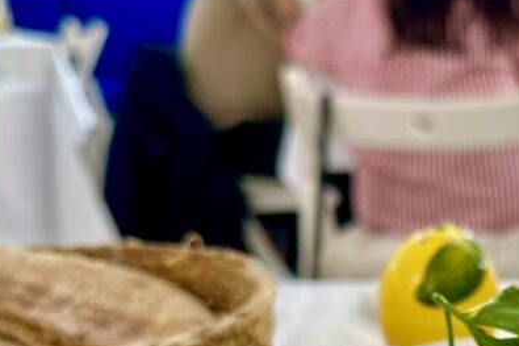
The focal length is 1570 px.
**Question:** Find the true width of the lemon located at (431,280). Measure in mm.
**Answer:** 55

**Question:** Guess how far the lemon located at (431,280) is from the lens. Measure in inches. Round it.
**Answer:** 25

